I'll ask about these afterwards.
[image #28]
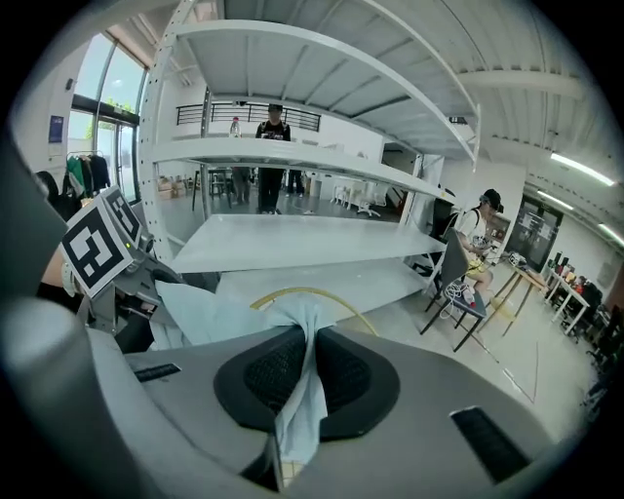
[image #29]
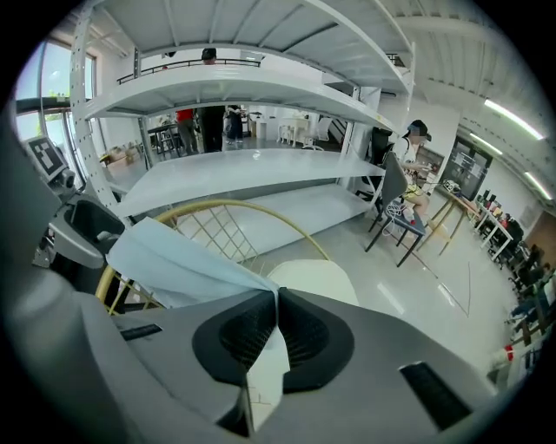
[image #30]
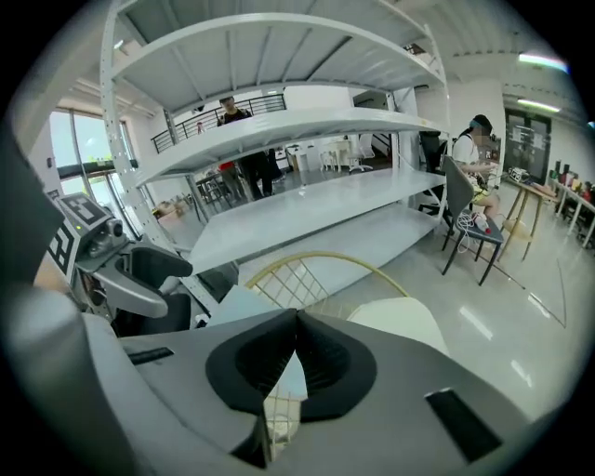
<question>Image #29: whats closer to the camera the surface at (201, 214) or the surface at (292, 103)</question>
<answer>surface at (292, 103)</answer>
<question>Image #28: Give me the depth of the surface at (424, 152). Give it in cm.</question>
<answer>113.1</answer>
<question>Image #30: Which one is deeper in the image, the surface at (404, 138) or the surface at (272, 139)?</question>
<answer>surface at (404, 138)</answer>
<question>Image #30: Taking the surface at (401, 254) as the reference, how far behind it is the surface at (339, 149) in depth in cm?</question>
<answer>182.8</answer>
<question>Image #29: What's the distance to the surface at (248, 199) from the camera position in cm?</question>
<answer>124.0</answer>
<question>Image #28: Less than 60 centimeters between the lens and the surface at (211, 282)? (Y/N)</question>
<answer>N</answer>
